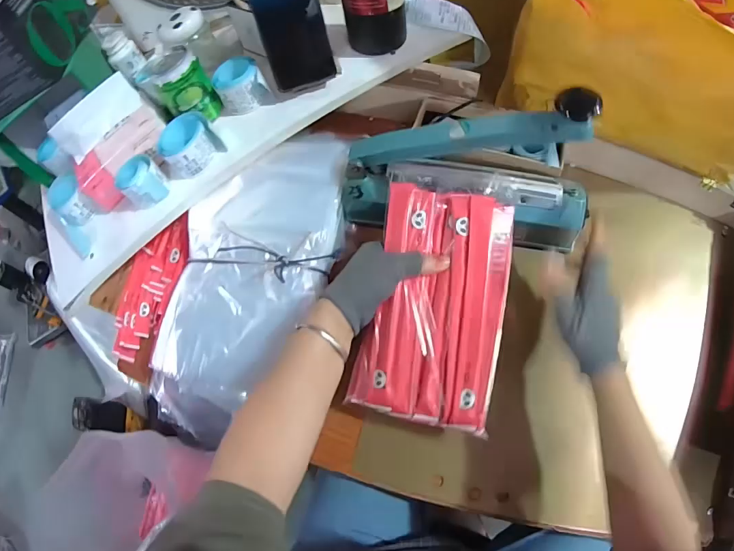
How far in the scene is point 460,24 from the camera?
1.691ft

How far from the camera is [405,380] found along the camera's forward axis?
0.41 meters

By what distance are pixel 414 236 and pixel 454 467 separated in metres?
0.27

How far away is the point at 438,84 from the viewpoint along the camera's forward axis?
1.713ft

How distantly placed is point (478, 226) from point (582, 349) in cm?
15.8

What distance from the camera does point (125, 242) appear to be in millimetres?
478

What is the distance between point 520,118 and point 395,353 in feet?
0.87

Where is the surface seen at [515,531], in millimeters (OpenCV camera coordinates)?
(208, 365, 486)

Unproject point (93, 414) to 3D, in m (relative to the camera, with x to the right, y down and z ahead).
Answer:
(-0.585, 0.281, 0.706)

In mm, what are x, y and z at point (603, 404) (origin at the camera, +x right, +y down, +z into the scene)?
(213, 115, 320)

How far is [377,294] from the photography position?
41.3 centimetres

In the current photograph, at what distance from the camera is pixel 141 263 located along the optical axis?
0.53 metres

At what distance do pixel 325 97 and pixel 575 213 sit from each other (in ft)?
1.13

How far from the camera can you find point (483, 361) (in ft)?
1.31

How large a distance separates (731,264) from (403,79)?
574 millimetres

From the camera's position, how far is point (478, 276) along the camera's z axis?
401 mm

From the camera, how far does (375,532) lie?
1.522ft
